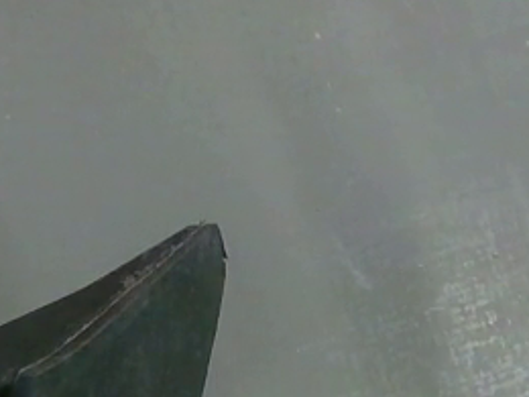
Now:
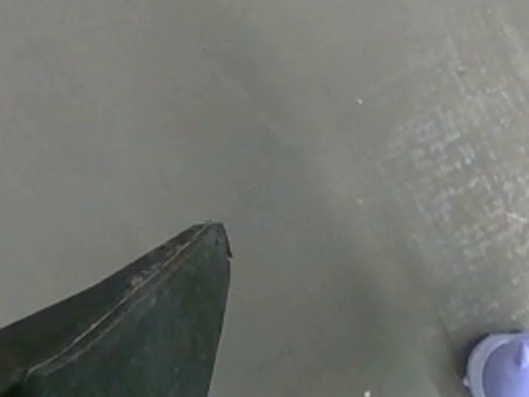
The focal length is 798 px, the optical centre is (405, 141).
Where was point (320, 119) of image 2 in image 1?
[390, 273]
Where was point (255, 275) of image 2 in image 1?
[325, 381]
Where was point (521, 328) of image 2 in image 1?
out of view
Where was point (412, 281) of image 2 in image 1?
out of view
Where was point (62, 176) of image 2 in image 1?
hidden
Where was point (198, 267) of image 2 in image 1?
on the gripper
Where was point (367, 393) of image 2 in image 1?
out of view
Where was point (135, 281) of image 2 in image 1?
on the gripper
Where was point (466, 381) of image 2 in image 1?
out of view
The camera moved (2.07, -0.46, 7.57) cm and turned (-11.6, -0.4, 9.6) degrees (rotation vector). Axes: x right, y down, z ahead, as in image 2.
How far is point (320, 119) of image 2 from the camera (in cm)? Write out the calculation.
Match in image 1: (390, 273)
Lens distortion: small
With the camera's turn undone = (390, 273) rotated by (11.6, 0.4, -9.6) degrees = (404, 111)
Disparity in x = 404 - 320 = 84 px
Pixels from centre = 404 - 405 = -1 px
Depth = (focal length * move right - pixels from centre * move ahead) / disparity = (798 * 2.07 - (-1) * 7.57) / 84 = (1651.86 - (-7.57)) / 84 = 1659.43 / 84 = 19.8 cm
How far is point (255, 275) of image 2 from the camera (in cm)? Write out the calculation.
Match in image 1: (325, 381)
Lens distortion: small
With the camera's turn undone = (325, 381) rotated by (11.6, 0.4, -9.6) degrees = (360, 222)
Disparity in x = 360 - 255 = 105 px
Pixels from centre = 360 - 405 = -45 px
Depth = (focal length * move right - pixels from centre * move ahead) / disparity = (798 * 2.07 - (-45) * 7.57) / 105 = (1651.86 - (-340.65)) / 105 = 1992.51 / 105 = 19.0 cm
